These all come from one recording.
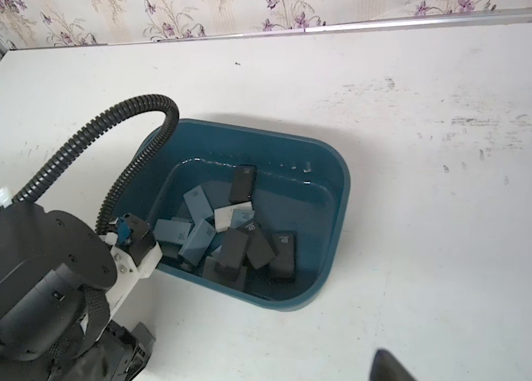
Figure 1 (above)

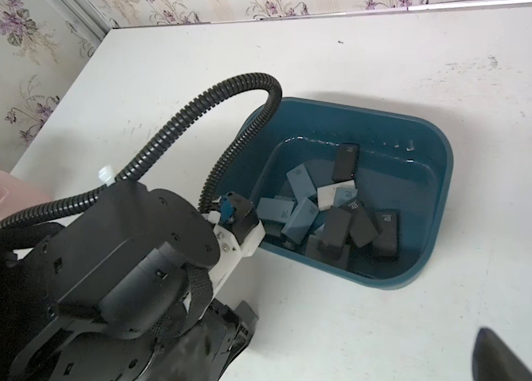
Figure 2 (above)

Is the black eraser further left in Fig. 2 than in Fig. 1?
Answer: No
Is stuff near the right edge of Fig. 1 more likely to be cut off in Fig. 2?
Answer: Yes
